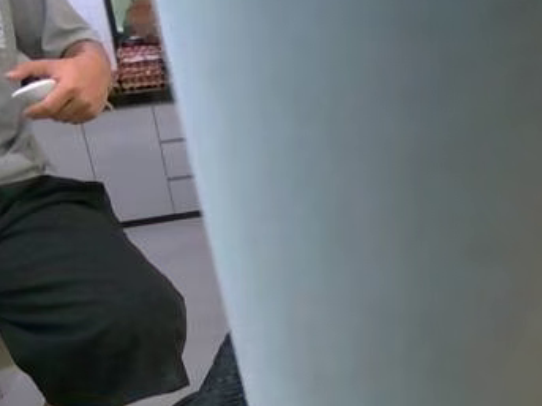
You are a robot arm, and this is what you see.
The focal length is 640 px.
The z-distance from the camera to pixel (286, 272) is 53 millimetres.
The distance separating pixel (22, 231) and pixel (233, 136) is roughly 956 millimetres.
From where the picture was taken, pixel (233, 136) is about 52 millimetres away.
Checking pixel (533, 127) against pixel (71, 373), the one with less depth is pixel (533, 127).
Measured from the camera, pixel (264, 204) is 52 millimetres away.
The camera depth at pixel (86, 229) is 960 millimetres.
